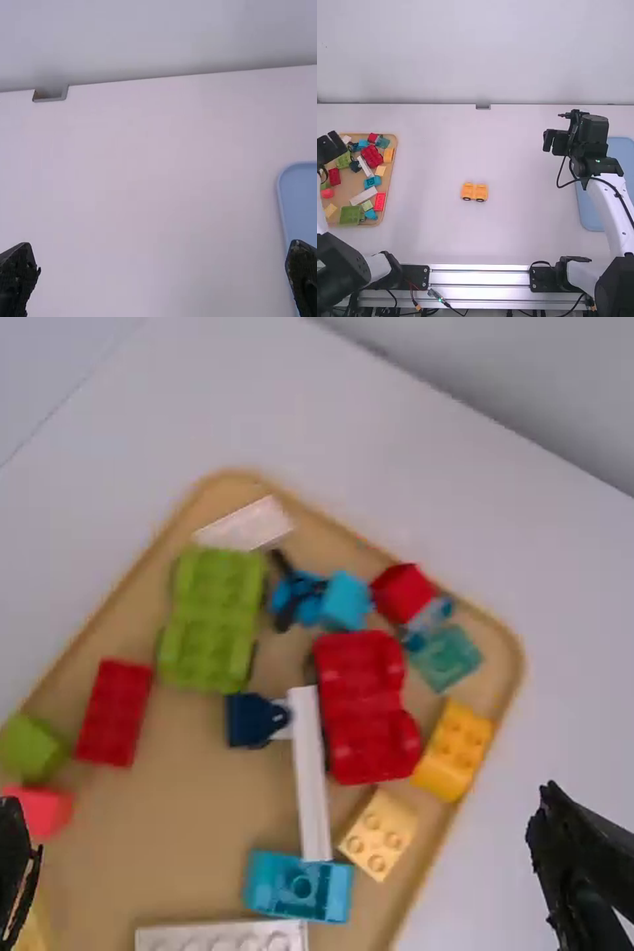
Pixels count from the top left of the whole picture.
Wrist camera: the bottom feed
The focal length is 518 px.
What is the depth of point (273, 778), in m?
0.327
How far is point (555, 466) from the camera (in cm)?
42.7
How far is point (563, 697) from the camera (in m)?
0.366
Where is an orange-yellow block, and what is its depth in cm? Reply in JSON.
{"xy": [453, 751], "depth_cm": 32.3}
